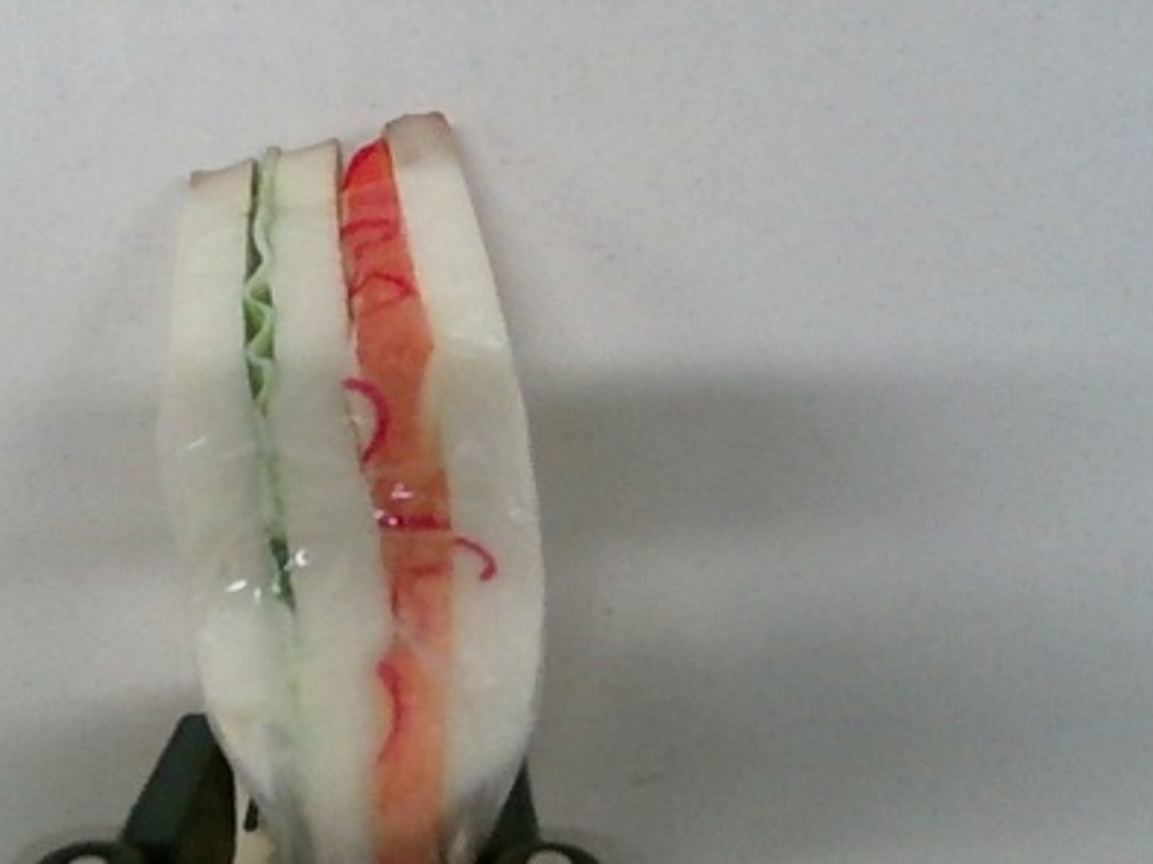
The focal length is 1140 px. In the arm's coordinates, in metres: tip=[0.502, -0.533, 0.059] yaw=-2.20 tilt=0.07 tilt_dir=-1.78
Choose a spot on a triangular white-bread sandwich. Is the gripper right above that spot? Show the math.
Triangular white-bread sandwich: pixel (352, 575)
Where the gripper would land: (354, 774)
Offset right in the image ≈ 0.001 m
Offset up in the image ≈ 0.036 m
Image right, in the arm's axes = (cos(yaw), sin(yaw)) = (cos(-2.20), sin(-2.20)) = (-0.589, -0.808)
Image up, in the arm's axes = (-sin(yaw), cos(yaw)) = (0.808, -0.589)
Move = offset right * image right + offset up * image up = 0.001 * (-0.589, -0.808) + 0.036 * (0.808, -0.589) = (0.028, -0.022) m
Goal = tip + move = (0.502, -0.533) + (0.028, -0.022) = (0.530, -0.555) m
Distance to move = sqrt(0.028^2 + (-0.022)^2) = 0.036 m
Lined up (within 0.02 m)? 0.036 >= 0.02, so no
